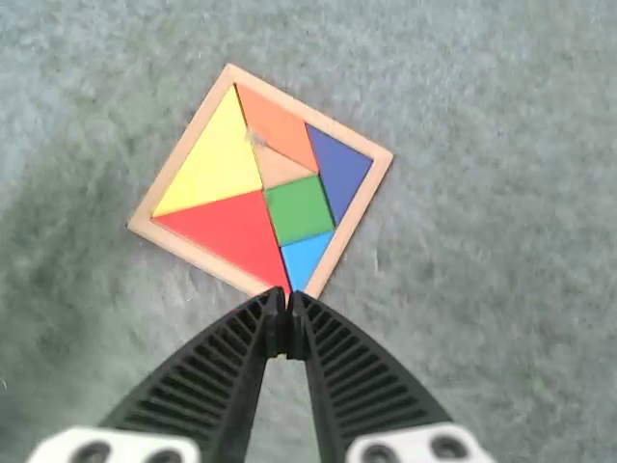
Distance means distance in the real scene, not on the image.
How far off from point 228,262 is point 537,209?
0.204 metres

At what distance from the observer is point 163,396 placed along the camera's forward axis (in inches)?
3.44

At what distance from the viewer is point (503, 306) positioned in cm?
27.8

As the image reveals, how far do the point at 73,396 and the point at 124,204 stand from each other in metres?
0.114

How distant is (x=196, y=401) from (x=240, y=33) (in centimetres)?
26.4

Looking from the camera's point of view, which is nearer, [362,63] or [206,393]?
[206,393]

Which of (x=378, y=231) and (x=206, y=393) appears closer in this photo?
(x=206, y=393)

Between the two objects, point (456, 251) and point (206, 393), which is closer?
point (206, 393)

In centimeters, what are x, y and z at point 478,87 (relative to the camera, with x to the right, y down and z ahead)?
(11.0, -9.9, 29.8)

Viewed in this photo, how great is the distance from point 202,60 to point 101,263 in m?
0.144

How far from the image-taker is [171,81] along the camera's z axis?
0.923 feet

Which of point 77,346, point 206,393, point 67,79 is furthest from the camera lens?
point 67,79

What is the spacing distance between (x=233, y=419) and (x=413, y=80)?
26.3 centimetres

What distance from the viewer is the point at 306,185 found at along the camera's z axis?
0.269m

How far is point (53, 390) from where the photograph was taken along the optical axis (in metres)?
0.248

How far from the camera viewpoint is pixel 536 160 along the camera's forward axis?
0.293 m

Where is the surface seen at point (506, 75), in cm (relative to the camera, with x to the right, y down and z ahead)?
(13.0, -10.7, 30.1)

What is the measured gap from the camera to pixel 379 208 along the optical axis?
28.0cm

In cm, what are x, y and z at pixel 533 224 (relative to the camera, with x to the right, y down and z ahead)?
(14.2, -0.5, 28.7)

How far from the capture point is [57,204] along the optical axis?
26.4 centimetres

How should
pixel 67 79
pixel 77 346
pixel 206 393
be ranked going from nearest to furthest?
1. pixel 206 393
2. pixel 77 346
3. pixel 67 79

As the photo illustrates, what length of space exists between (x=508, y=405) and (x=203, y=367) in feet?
0.775

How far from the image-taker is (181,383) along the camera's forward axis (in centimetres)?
9.0
